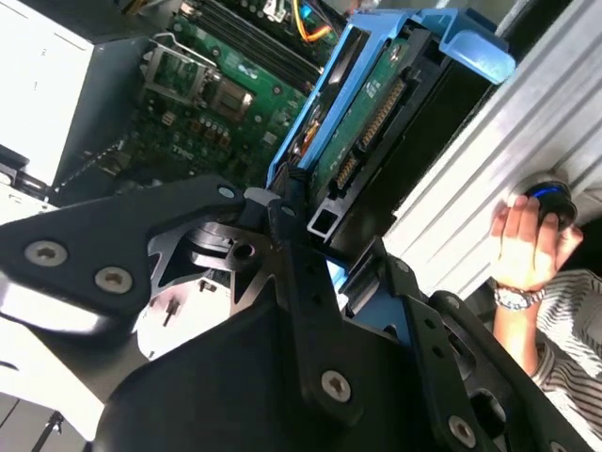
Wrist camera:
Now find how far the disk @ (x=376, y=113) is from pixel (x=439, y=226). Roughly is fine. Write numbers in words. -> Forty-three centimetres
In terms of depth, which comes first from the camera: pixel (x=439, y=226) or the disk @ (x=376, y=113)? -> The disk @ (x=376, y=113)
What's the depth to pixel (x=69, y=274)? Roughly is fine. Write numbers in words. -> Six centimetres
